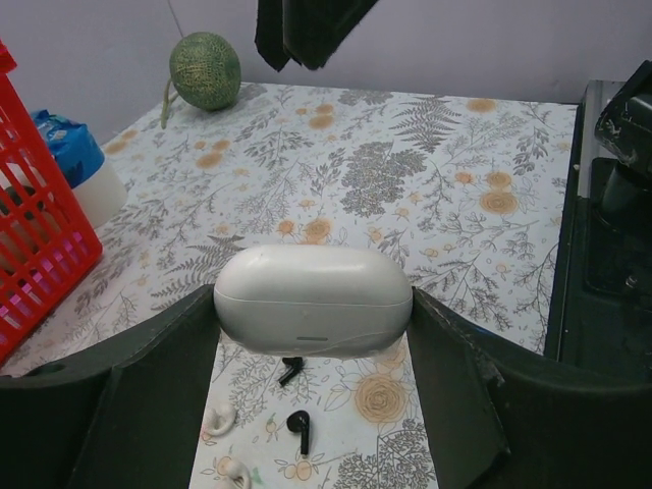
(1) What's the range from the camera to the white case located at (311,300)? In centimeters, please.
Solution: 12.4 centimeters
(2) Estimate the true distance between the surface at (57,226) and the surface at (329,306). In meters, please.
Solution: 0.407 meters
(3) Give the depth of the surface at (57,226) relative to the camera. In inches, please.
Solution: 16.4 inches
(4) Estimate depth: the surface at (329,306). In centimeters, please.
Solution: 12.4 centimeters
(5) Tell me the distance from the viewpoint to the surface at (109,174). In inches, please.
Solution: 20.9 inches
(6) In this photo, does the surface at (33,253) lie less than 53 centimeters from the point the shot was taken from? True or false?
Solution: true
